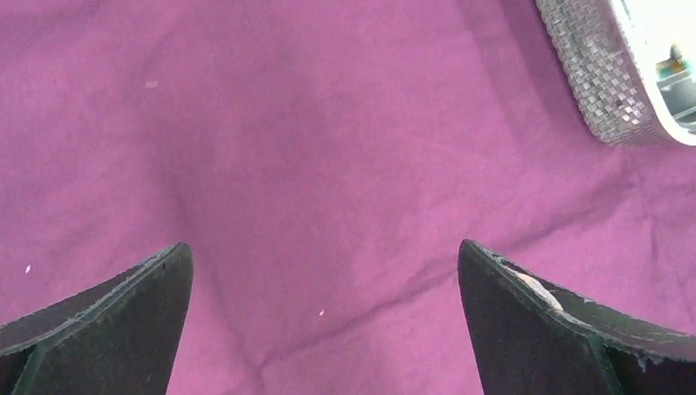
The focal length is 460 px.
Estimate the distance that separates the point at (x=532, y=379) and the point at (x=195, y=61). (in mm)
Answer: 270 mm
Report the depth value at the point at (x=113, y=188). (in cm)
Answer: About 27.7 cm.
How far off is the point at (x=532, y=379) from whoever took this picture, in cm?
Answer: Somewhere near 9.7 cm.
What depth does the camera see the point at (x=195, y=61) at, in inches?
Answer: I'd estimate 11.5 in.
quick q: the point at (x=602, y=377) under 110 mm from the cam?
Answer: yes
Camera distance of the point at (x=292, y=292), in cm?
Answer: It's 29.6 cm away.
